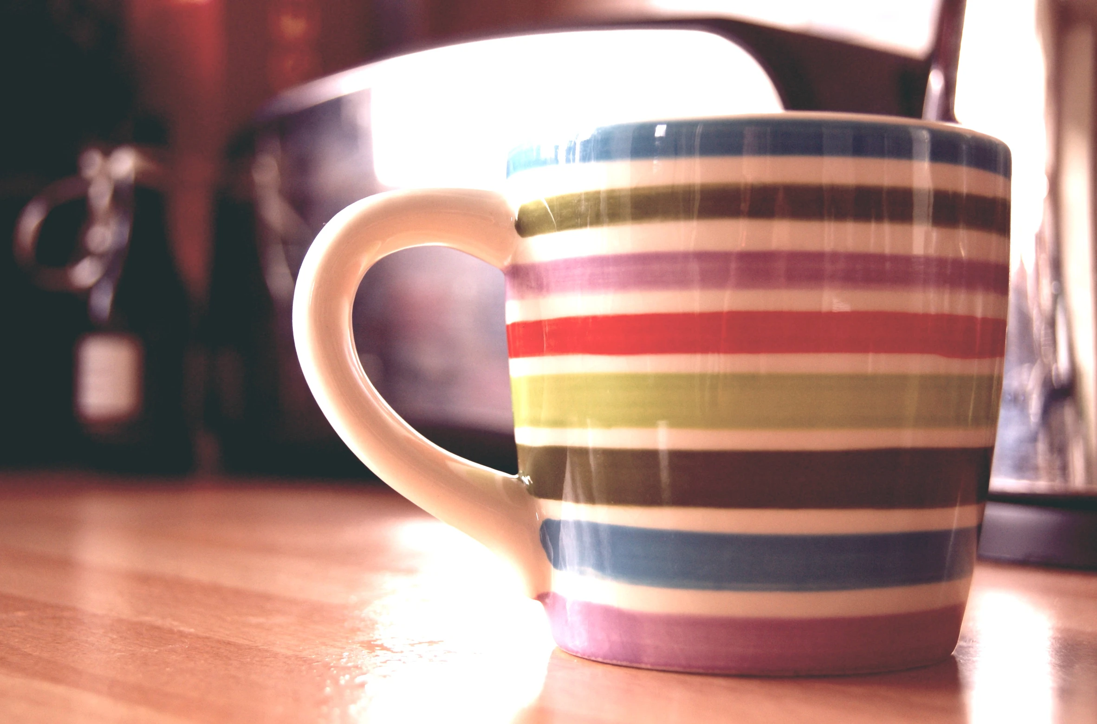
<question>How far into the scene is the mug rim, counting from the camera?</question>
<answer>Around 31.4 centimeters.</answer>
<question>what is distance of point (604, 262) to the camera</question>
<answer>Roughly 32.3 centimeters.</answer>
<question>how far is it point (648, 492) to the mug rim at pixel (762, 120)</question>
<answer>Looks like 7.2 centimeters.</answer>
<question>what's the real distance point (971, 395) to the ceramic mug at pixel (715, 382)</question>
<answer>That's roughly 5.1 centimeters.</answer>
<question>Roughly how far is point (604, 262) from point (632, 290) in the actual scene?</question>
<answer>approx 0.8 centimeters</answer>
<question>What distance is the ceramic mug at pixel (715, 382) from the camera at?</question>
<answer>It's roughly 31.2 centimeters from the lens.</answer>
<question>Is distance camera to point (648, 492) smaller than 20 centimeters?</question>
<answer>no</answer>
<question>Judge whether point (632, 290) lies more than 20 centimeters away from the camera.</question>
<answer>yes</answer>
